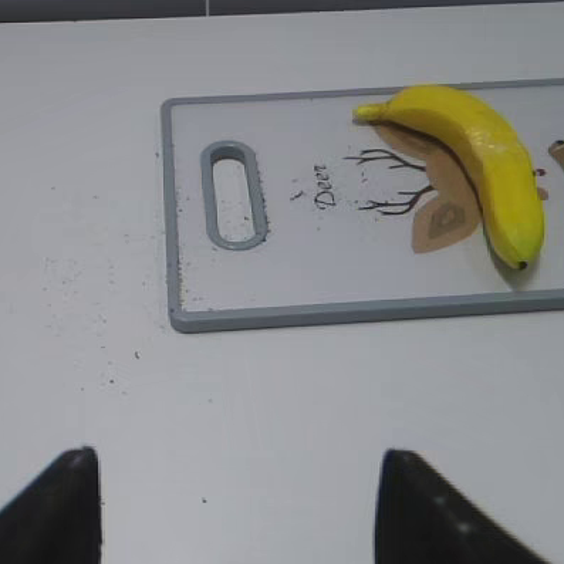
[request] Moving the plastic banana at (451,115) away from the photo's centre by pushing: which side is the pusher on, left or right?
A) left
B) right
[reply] A
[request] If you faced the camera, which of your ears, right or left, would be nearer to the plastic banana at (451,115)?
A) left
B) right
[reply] A
